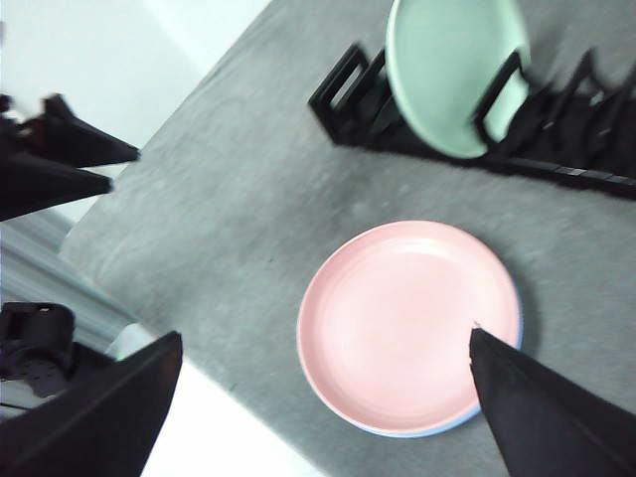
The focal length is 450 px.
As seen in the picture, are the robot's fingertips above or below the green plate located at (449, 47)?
Below
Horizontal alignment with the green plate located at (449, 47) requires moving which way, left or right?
Right
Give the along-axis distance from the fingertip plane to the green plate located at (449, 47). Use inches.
15.5 in
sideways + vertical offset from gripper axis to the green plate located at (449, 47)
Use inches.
4.9 in right / 3.4 in up
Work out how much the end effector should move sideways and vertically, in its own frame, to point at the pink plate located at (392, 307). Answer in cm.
6.4 cm right / 14.9 cm down
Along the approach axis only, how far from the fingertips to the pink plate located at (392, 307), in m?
0.277 m
